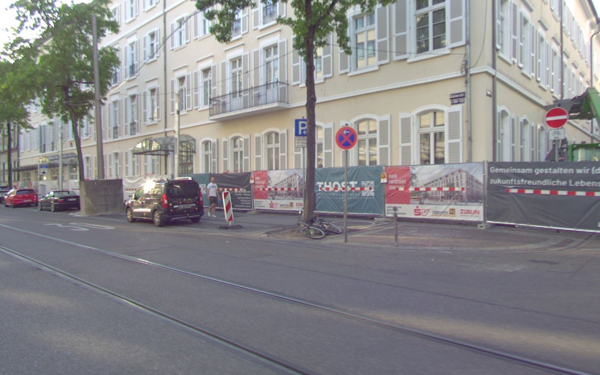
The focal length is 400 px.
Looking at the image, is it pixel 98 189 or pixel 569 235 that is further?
pixel 98 189

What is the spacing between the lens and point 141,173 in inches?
1107

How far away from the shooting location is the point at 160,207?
50.4 feet

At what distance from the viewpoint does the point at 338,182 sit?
15624 mm

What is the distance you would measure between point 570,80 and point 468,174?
54.2 ft

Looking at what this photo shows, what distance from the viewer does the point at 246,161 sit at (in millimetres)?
20296

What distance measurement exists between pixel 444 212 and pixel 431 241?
3.31 m

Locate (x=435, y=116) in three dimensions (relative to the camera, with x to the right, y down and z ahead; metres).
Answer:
(4.72, -2.42, 13.80)

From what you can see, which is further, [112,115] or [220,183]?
[112,115]

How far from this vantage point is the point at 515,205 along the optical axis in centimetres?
1134

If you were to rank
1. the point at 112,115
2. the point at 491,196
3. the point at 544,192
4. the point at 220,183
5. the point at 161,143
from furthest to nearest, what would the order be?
the point at 112,115 → the point at 161,143 → the point at 220,183 → the point at 491,196 → the point at 544,192

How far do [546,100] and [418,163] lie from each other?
30.4ft

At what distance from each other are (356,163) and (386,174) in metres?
2.01

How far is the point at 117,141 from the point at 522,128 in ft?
89.4

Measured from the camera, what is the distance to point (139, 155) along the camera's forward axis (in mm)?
24272

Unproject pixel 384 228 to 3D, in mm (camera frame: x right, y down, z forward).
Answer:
(2612, 1242, 12379)

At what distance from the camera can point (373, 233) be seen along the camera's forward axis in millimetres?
11487

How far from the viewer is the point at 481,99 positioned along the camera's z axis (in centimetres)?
1250

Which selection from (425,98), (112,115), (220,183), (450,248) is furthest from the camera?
(112,115)

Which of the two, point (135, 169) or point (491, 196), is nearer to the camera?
point (491, 196)

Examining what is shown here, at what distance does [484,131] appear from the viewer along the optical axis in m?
12.5

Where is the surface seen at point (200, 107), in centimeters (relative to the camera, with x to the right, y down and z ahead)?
(-577, -452, 2311)

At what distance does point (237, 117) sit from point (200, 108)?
12.5 feet
